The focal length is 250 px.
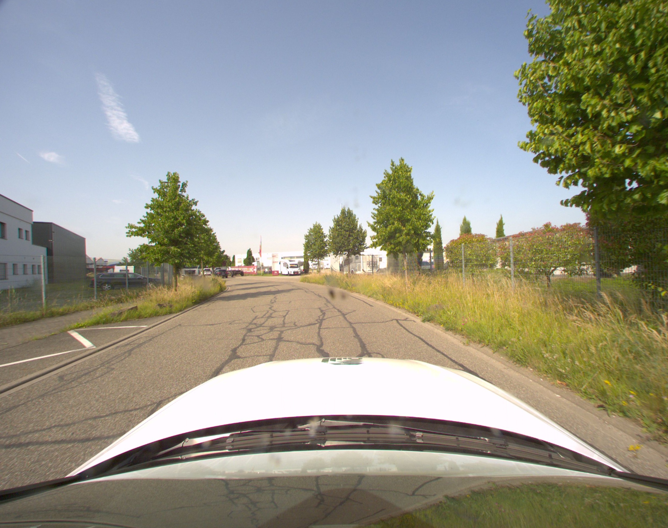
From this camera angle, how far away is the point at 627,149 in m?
2.38

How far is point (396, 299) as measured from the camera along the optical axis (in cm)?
881

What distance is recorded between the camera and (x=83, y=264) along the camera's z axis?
1057cm

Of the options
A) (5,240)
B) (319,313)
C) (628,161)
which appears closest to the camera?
(628,161)

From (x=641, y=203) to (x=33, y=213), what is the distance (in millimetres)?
48337

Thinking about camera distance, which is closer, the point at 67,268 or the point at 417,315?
the point at 417,315

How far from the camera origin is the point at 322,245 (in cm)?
2433

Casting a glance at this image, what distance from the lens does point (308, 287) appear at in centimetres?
1659

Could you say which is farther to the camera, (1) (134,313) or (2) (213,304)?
(2) (213,304)

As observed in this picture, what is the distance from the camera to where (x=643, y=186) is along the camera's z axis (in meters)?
2.52

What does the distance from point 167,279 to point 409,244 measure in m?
19.9

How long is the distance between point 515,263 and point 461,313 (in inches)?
184

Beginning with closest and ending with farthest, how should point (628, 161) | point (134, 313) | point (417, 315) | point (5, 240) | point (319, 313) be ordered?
point (628, 161), point (417, 315), point (319, 313), point (134, 313), point (5, 240)

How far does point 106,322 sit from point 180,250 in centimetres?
363

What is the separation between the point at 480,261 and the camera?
10901 millimetres

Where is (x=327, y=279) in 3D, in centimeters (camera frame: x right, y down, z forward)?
(-87, 125, 1913)

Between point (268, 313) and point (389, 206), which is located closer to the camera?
point (268, 313)

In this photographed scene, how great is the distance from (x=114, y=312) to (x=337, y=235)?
12.4 metres

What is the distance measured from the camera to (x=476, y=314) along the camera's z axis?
5.53 metres

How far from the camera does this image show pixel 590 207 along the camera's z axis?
9.52 feet

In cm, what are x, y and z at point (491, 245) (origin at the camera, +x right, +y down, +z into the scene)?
(710, -81, 1165)

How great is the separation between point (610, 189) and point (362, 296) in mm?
8889

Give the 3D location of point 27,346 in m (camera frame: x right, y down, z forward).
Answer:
(-6.45, 1.73, 5.18)
